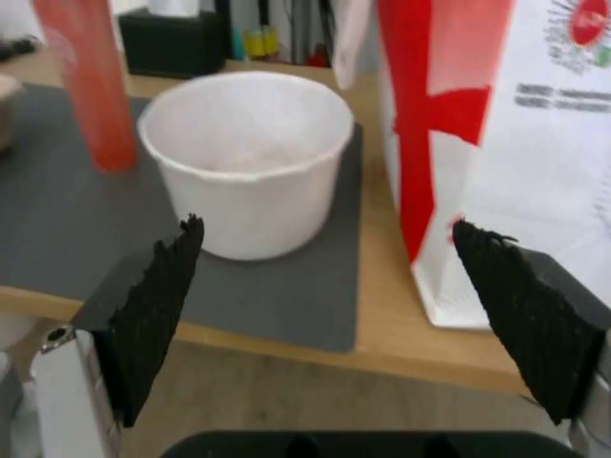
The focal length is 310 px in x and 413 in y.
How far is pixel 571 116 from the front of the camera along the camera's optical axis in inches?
7.81

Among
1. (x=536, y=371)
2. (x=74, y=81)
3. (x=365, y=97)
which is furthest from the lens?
(x=365, y=97)

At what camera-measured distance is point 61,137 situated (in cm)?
53.1

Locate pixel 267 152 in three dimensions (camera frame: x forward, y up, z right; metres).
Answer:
(0.472, 0.086, -0.060)

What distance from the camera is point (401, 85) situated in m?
0.273

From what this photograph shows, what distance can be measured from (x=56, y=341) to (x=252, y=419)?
1.113 metres

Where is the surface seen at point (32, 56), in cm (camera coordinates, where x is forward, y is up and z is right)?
(78.5, 33.0, -70.3)

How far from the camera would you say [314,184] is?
303 millimetres

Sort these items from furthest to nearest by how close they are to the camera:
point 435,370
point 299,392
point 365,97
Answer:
point 299,392 > point 365,97 > point 435,370

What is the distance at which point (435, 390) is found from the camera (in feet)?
3.812

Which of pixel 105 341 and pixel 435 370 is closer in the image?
pixel 105 341

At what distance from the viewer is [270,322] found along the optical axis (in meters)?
0.292

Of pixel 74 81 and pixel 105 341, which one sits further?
pixel 74 81

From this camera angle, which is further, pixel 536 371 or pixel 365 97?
pixel 365 97

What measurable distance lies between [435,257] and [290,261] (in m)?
0.148

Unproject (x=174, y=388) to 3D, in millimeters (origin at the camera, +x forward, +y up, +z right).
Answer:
(1116, -438, -484)

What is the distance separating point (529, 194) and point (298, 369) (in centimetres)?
107.0

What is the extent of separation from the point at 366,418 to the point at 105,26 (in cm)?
110.0

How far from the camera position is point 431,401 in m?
1.148

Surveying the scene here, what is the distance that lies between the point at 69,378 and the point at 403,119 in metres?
0.274

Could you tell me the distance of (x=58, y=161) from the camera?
484 millimetres

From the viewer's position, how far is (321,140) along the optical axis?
0.411m

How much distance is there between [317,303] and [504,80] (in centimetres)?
20.4
